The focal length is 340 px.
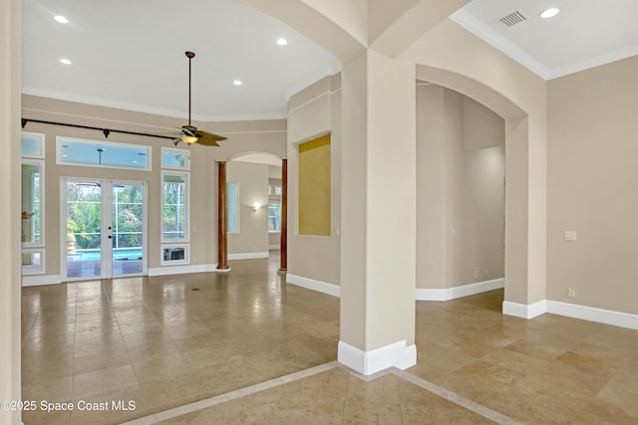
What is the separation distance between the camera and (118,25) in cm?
462

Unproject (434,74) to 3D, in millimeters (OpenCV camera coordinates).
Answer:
(1246, -1500, 3734)

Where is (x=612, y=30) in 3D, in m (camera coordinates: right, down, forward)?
(3.44, -2.14, 4.04)

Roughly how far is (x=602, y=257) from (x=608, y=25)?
9.53ft

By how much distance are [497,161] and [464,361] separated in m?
4.88

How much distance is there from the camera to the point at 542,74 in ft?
16.8

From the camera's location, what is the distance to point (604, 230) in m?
4.68

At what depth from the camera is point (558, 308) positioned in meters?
5.09

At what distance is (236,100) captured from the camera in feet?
25.1

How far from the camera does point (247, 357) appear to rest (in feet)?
11.4

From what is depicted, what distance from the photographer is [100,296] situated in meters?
6.32

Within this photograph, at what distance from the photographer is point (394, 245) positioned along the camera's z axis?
3.23m

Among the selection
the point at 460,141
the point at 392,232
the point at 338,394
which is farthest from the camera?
the point at 460,141

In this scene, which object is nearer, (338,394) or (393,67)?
(338,394)

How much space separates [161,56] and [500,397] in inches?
246

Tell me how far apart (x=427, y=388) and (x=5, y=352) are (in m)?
2.76

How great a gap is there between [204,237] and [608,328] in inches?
323

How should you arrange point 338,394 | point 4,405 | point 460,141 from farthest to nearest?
point 460,141 > point 338,394 > point 4,405

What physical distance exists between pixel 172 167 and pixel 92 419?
7.07 metres

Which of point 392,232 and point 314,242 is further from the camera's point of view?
point 314,242

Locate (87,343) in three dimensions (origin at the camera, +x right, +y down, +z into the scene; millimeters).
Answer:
(-2609, 1481, 3883)

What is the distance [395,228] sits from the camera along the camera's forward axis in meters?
3.24

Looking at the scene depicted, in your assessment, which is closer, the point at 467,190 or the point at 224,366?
the point at 224,366
